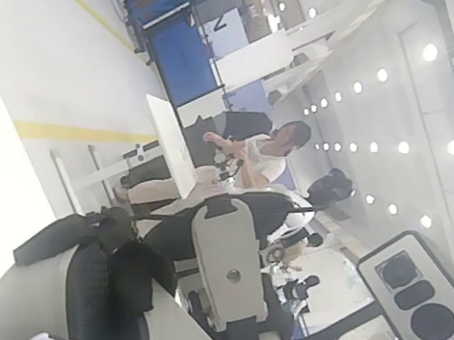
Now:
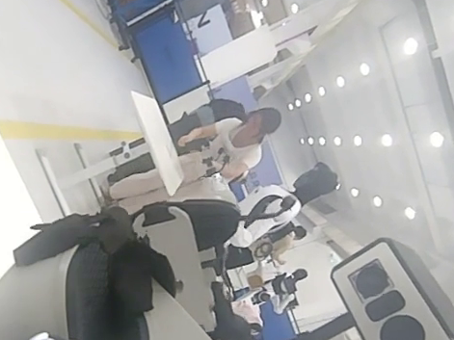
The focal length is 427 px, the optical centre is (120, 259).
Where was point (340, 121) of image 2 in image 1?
[356, 127]
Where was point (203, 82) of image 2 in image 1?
[218, 86]
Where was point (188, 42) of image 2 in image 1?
[204, 46]
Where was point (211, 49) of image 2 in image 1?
[227, 53]
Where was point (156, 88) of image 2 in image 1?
[171, 91]
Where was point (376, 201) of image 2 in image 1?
[391, 209]
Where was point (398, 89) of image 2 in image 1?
[416, 95]
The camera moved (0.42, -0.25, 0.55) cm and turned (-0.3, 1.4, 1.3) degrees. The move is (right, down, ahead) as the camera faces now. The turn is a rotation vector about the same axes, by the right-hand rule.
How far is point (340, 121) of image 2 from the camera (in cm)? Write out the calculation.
In image 1: (356, 127)
Lens distortion: small
With the camera's turn undone = (356, 127) rotated by (0.3, -1.4, -1.3) degrees = (340, 121)
Shift in x = 340 - 340 = 0 px, too small to triangulate
Estimated depth ≈ 785.6 cm
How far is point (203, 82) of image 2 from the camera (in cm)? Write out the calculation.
In image 1: (218, 86)
Lens distortion: small
With the camera's turn undone = (218, 86) rotated by (0.3, -1.4, -1.3) degrees = (203, 82)
Shift in x = 203 - 203 = 0 px, too small to triangulate
Estimated depth ≈ 704.3 cm
